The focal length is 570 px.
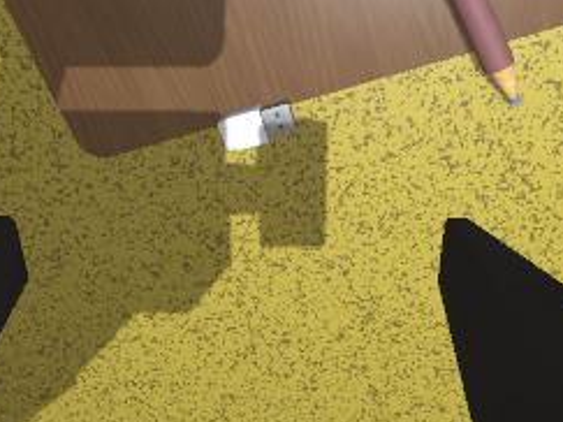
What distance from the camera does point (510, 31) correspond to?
0.680ft

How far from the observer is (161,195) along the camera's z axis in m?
0.25

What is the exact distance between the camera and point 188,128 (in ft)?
0.77

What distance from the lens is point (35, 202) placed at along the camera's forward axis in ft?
0.85

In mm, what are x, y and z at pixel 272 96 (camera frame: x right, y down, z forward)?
(-4, -47, 226)

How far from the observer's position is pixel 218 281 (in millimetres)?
276

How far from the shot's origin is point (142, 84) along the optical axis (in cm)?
22.7

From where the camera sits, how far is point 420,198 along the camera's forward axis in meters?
0.25

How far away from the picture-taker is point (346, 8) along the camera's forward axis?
20.7cm
